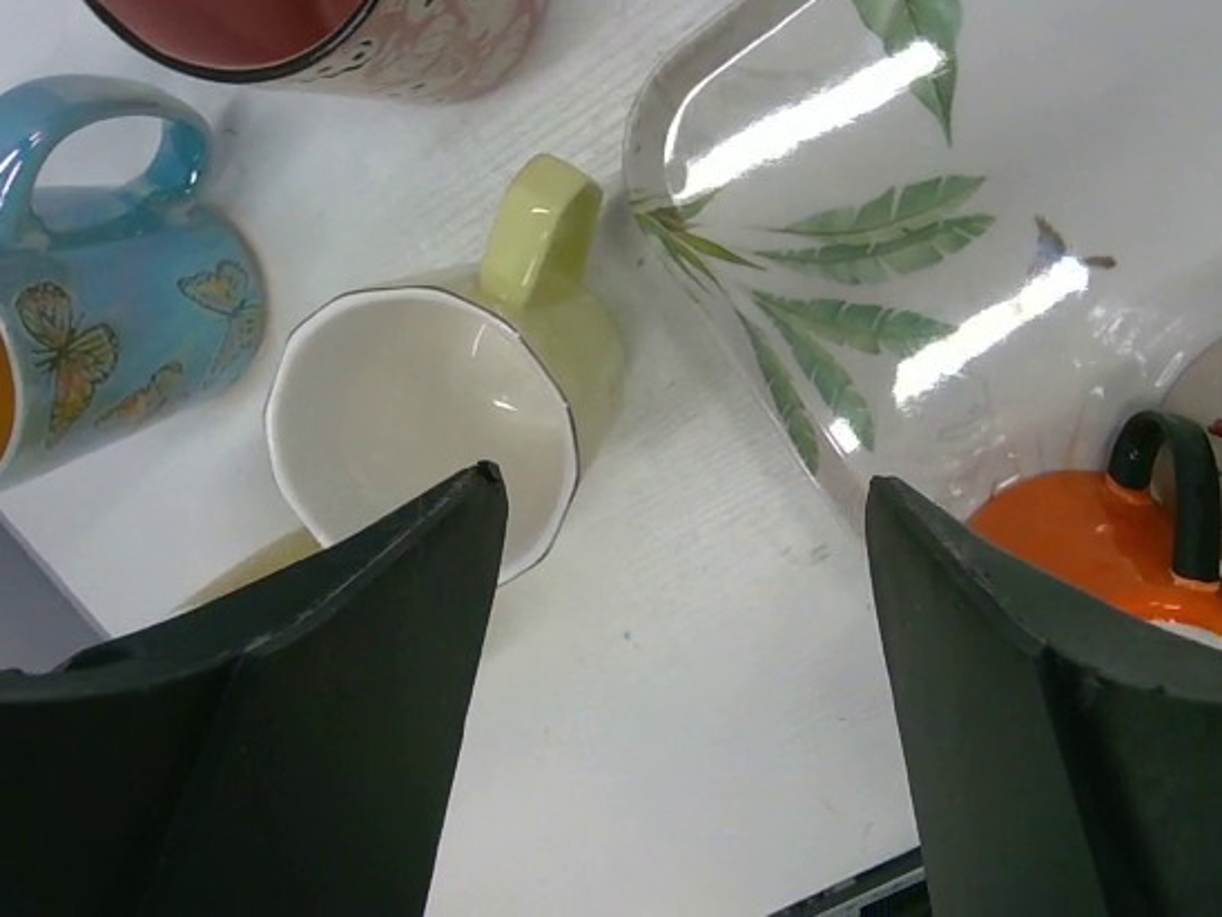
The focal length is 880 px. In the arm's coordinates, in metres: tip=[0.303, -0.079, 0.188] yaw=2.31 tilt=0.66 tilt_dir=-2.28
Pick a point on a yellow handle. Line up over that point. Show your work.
Yellow handle: pixel (542, 237)
Where the gripper would land: (747, 330)
Error right in the image ≈ -0.045 m
Error up in the image ≈ 0.038 m
Image right, in the arm's axes = (cos(yaw), sin(yaw)) = (cos(2.31), sin(2.31)) = (-0.674, 0.739)
Image up, in the arm's axes = (-sin(yaw), cos(yaw)) = (-0.739, -0.674)
Move = error right * image right + error up * image up = -0.045 * (-0.674, 0.739) + 0.038 * (-0.739, -0.674) = (0.002, -0.059) m
Goal = tip + move = (0.303, -0.079) + (0.002, -0.059) = (0.305, -0.138) m
Length of the move = sqrt(0.002^2 + (-0.059)^2) = 0.059 m
Lined up before the move (within 0.02 m)? 0.059 >= 0.02, so no
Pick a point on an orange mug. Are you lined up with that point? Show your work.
Orange mug: pixel (1093, 527)
Where the gripper would land: (747, 330)
Error right in the image ≈ 0.114 m
Error up in the image ≈ -0.056 m
Image right, in the arm's axes = (cos(yaw), sin(yaw)) = (cos(2.31), sin(2.31)) = (-0.674, 0.739)
Image up, in the arm's axes = (-sin(yaw), cos(yaw)) = (-0.739, -0.674)
Move = error right * image right + error up * image up = 0.114 * (-0.674, 0.739) + (-0.056) * (-0.739, -0.674) = (-0.035, 0.122) m
Goal = tip + move = (0.303, -0.079) + (-0.035, 0.122) = (0.268, 0.043) m
Length of the move = sqrt((-0.035)^2 + 0.122^2) = 0.127 m
Lined up (within 0.02 m)? 0.127 >= 0.02, so no
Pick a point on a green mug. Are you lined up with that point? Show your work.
Green mug: pixel (413, 380)
Where the gripper would land: (747, 330)
Error right in the image ≈ -0.086 m
Error up in the image ≈ -0.001 m
Image right, in the arm's axes = (cos(yaw), sin(yaw)) = (cos(2.31), sin(2.31)) = (-0.674, 0.739)
Image up, in the arm's axes = (-sin(yaw), cos(yaw)) = (-0.739, -0.674)
Move = error right * image right + error up * image up = -0.086 * (-0.674, 0.739) + (-0.001) * (-0.739, -0.674) = (0.059, -0.063) m
Goal = tip + move = (0.303, -0.079) + (0.059, -0.063) = (0.362, -0.142) m
Length of the move = sqrt(0.059^2 + (-0.063)^2) = 0.086 m
Lined up (within 0.02 m)? 0.086 >= 0.02, so no
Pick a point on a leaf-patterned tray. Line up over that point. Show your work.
Leaf-patterned tray: pixel (1073, 112)
Where the gripper would land: (747, 330)
Error right in the image ≈ 0.106 m
Error up in the image ≈ 0.074 m
Image right, in the arm's axes = (cos(yaw), sin(yaw)) = (cos(2.31), sin(2.31)) = (-0.674, 0.739)
Image up, in the arm's axes = (-sin(yaw), cos(yaw)) = (-0.739, -0.674)
Move = error right * image right + error up * image up = 0.106 * (-0.674, 0.739) + 0.074 * (-0.739, -0.674) = (-0.126, 0.028) m
Goal = tip + move = (0.303, -0.079) + (-0.126, 0.028) = (0.177, -0.051) m
Length of the move = sqrt((-0.126)^2 + 0.028^2) = 0.129 m
Lined up before the move (within 0.02 m)? 0.129 >= 0.02, so no
